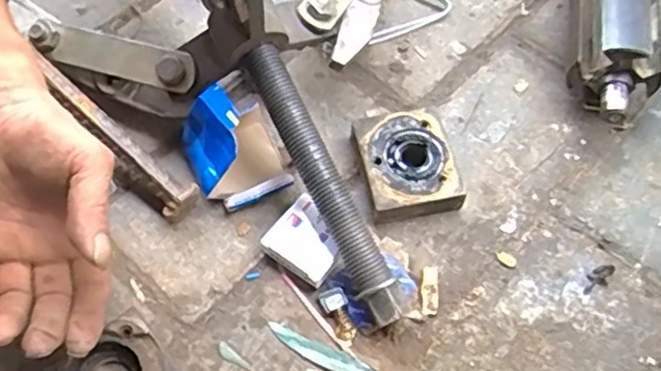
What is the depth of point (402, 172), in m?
0.476
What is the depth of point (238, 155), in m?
0.443
